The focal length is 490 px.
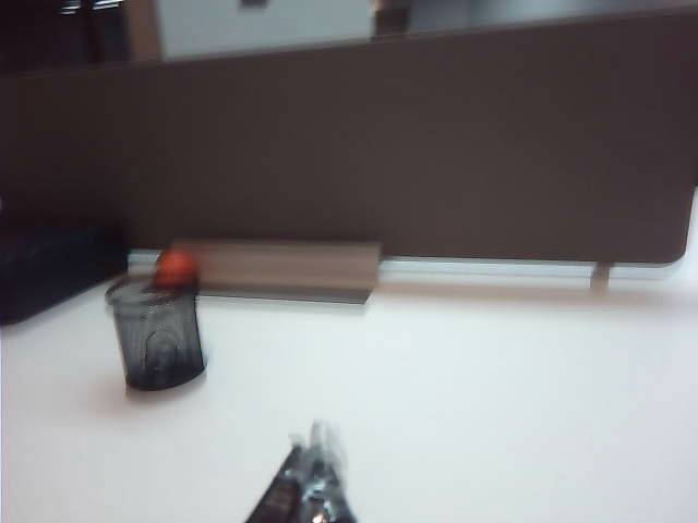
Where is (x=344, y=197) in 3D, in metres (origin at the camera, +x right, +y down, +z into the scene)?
(-0.017, -0.097, 0.772)

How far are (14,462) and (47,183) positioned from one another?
26.12 inches

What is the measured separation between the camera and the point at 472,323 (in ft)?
1.949

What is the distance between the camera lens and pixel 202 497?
35.8cm

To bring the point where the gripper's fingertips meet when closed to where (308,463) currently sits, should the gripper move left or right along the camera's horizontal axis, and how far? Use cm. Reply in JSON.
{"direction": "left", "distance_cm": 2.8}

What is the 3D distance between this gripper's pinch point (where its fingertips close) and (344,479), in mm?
297

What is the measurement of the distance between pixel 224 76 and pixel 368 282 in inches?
14.97

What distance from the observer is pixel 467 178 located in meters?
0.711

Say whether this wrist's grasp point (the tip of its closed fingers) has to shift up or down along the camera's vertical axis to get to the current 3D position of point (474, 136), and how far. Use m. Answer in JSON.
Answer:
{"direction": "up", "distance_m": 0.208}

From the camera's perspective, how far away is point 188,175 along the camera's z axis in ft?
2.732

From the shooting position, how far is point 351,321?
24.38 inches

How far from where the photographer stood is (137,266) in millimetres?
900

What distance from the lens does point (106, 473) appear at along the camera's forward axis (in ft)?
1.274

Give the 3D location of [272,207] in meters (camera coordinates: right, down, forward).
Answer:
(-0.136, -0.086, 0.813)

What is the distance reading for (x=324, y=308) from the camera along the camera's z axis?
2.186ft

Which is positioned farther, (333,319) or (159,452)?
(333,319)

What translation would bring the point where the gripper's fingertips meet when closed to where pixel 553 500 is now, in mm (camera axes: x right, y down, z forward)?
(142, 125, 240)

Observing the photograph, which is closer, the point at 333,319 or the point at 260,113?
the point at 333,319

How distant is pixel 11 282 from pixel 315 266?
42.4 centimetres

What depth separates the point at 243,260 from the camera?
0.821 meters

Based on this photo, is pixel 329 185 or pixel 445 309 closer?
pixel 445 309

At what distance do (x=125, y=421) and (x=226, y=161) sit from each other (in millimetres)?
466

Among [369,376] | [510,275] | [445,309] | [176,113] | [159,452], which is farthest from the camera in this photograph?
[176,113]

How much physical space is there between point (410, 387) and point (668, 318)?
1.073ft

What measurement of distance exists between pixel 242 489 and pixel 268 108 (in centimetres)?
55.8

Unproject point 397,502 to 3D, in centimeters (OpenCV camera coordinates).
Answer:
(2.9, 16.7, 34.2)

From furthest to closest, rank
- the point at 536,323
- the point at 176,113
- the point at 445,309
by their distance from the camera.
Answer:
the point at 176,113
the point at 445,309
the point at 536,323
